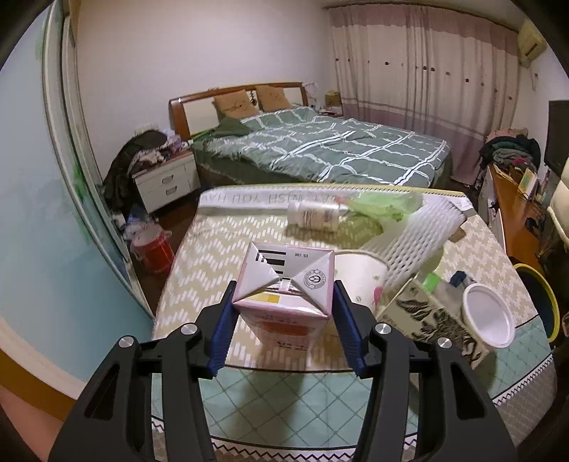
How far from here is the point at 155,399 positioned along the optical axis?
6.01 inches

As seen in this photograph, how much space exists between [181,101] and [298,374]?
234.5 centimetres

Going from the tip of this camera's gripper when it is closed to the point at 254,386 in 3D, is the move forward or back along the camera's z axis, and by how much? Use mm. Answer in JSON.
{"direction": "forward", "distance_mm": 49}

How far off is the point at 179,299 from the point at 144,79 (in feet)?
7.440

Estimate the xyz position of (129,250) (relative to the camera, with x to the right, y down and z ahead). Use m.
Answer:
(-1.270, 0.133, 1.493)

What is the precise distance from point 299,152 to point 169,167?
1.168 metres

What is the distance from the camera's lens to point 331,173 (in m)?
0.962

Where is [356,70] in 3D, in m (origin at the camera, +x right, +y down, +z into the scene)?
(1.121, -2.490, 2.489)

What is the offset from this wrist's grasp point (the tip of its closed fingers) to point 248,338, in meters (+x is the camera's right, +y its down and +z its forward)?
(-0.038, 0.082, 0.093)

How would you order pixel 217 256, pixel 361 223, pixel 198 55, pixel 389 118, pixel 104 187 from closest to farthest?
pixel 217 256 → pixel 361 223 → pixel 104 187 → pixel 198 55 → pixel 389 118

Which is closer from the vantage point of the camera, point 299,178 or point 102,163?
point 299,178

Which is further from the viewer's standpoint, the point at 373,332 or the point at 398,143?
the point at 398,143

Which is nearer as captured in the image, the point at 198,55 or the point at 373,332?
the point at 373,332

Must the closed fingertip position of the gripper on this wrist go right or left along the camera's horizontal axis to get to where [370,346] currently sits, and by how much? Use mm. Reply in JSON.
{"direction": "right", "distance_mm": 33}

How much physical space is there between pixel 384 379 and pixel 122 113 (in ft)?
7.755

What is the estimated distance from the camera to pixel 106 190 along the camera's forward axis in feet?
4.661

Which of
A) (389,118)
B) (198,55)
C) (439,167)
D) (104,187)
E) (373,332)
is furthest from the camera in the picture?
(389,118)

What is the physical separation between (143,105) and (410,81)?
3.226m

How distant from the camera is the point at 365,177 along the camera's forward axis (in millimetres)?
897

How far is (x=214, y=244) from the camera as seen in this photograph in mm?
353

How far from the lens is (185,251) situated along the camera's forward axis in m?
0.345

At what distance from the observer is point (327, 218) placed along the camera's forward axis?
0.337 m

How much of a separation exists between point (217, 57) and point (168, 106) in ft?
2.602

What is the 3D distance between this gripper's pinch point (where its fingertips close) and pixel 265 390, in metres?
0.128

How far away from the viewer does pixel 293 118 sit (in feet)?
7.199

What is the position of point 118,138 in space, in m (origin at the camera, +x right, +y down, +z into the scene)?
(-1.547, -0.905, 1.495)

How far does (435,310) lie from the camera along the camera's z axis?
160mm
